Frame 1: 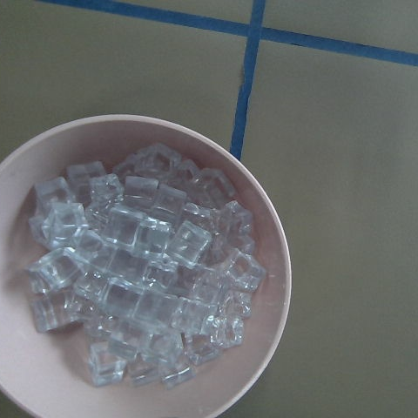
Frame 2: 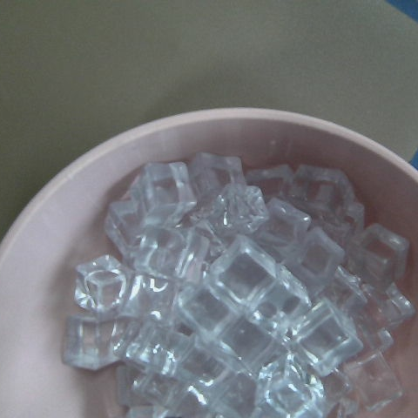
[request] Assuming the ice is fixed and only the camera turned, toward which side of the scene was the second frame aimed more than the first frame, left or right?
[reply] Left.
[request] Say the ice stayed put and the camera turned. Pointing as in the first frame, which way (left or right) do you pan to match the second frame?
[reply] Left.
